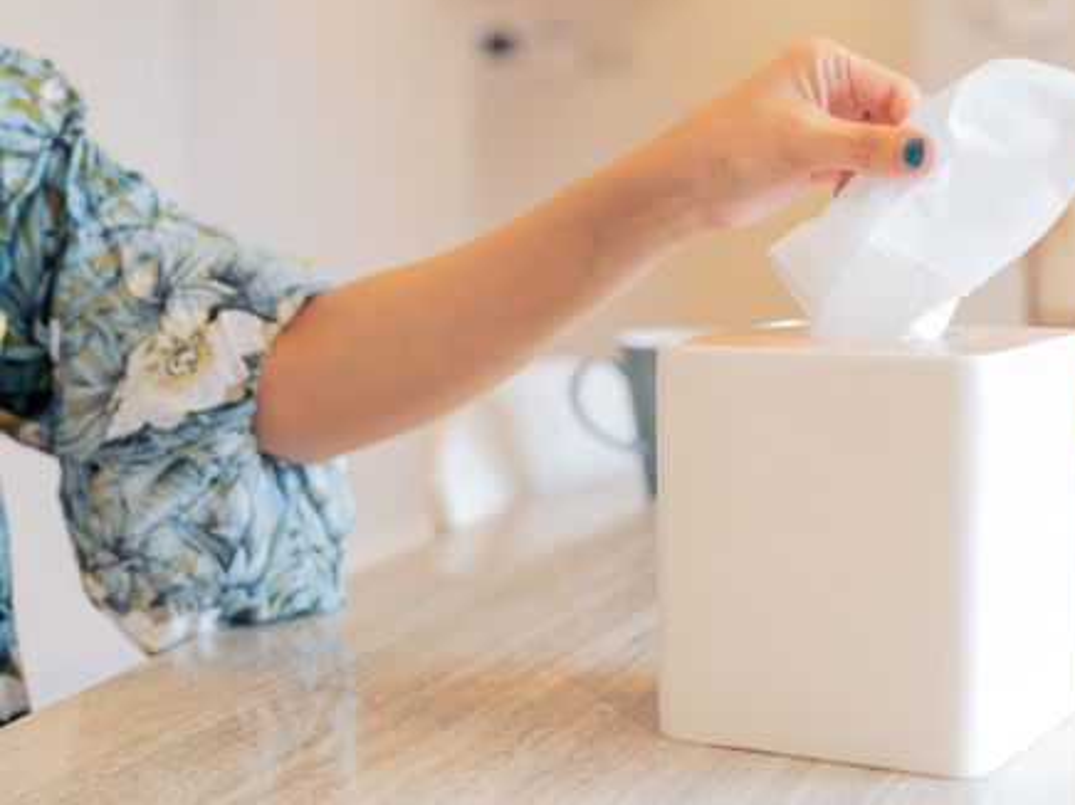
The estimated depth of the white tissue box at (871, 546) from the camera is 91 cm.
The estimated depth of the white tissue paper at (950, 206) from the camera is 95 cm.
